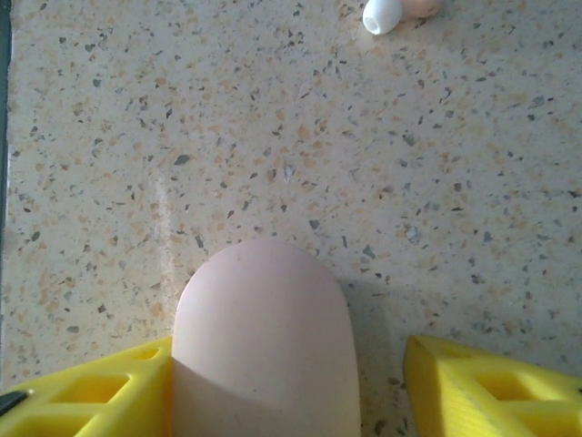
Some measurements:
Input: In this picture, how far from the camera is the spot at pixel column 369, row 116? No need to be exact.
Output: 11 centimeters
Input: Is the spot at pixel column 108, row 397 further away from the camera than the spot at pixel column 282, row 52?
Output: no
Input: Next, the distance between the spot at pixel column 282, row 52 and the spot at pixel column 389, row 340. No need to be exact.
Output: 10 centimeters
